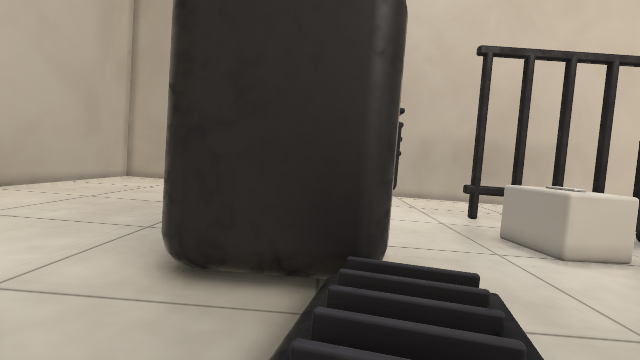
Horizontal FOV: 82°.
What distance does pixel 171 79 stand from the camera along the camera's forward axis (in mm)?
453

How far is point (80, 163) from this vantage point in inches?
58.20

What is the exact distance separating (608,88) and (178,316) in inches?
54.14

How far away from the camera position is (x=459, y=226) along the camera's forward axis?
101.9cm

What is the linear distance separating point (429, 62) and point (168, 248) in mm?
1610

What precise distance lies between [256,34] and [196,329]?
320 millimetres

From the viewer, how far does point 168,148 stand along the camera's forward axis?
0.457 meters

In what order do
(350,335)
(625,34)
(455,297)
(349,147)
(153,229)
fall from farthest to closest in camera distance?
1. (625,34)
2. (153,229)
3. (349,147)
4. (455,297)
5. (350,335)

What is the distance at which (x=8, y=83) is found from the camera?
1.124m

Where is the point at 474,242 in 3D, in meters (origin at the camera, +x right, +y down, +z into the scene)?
(0.340, 0.137, 0.810)

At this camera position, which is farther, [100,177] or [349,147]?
[100,177]

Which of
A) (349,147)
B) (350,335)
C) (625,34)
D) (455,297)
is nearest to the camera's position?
(350,335)

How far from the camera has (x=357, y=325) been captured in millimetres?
236

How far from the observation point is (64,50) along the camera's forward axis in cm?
134.5

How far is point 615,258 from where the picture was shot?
69.8 centimetres

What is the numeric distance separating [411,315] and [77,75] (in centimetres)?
160.7

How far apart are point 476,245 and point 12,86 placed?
1.399m

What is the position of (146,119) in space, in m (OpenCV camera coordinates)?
(-0.849, -0.296, 1.802)

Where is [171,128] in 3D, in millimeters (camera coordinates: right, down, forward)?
(-182, -63, 451)

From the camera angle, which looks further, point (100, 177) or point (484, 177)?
point (484, 177)

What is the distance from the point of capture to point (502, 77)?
175.0 cm

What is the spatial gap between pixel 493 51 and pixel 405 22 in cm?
85.0

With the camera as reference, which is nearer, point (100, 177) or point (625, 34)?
point (100, 177)
